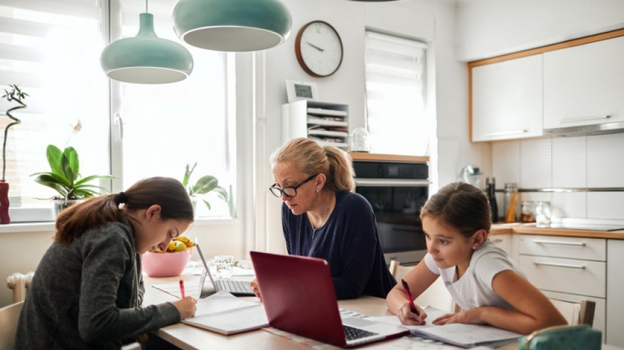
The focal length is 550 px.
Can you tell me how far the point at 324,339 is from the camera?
1317 millimetres

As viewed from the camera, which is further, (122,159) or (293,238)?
(122,159)

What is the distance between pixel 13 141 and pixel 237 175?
3.93 feet

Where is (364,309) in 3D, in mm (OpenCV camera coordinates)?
(162, 419, 1704)

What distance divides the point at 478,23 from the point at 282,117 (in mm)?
1934

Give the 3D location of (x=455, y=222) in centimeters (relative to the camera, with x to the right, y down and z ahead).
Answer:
(39, 13, 148)

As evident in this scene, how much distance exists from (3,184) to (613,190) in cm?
375

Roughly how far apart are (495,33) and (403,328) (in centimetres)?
334

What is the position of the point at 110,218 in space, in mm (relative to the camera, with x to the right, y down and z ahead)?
(-555, 121, 1517)

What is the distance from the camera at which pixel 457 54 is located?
446 centimetres

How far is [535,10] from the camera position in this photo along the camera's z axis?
396cm

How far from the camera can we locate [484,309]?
1428 millimetres

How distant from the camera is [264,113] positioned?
11.0ft

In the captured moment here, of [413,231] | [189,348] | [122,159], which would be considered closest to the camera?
[189,348]

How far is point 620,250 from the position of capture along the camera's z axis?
10.8ft

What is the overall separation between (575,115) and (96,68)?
309cm

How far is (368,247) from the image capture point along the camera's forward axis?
6.33ft

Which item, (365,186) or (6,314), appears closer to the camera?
(6,314)

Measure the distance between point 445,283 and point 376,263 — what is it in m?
0.38

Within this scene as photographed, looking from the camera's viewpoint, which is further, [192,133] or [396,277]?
[192,133]

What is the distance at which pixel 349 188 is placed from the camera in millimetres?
2141

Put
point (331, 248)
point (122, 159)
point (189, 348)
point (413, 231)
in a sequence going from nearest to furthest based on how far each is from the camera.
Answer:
point (189, 348)
point (331, 248)
point (122, 159)
point (413, 231)

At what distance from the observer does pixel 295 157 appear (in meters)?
2.07
